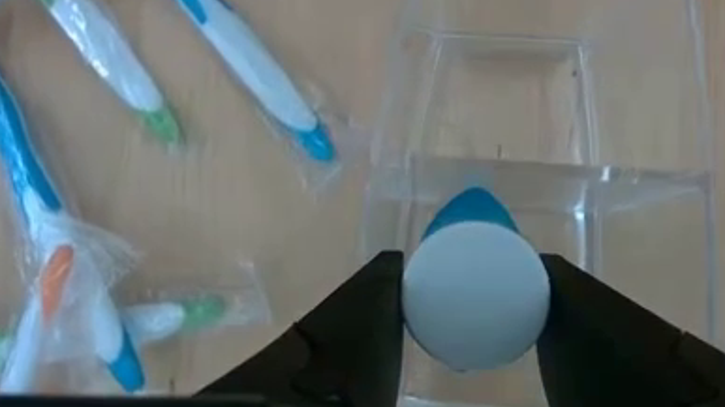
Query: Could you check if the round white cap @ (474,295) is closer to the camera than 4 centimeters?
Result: No
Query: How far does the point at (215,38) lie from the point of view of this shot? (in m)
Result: About 0.21 meters.
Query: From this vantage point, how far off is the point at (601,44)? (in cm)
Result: It's 19 centimeters away.
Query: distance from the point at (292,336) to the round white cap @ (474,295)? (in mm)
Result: About 30 millimeters apart.
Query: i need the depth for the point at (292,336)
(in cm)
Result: The point at (292,336) sits about 7 centimeters away.
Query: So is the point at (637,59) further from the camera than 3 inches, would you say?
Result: Yes
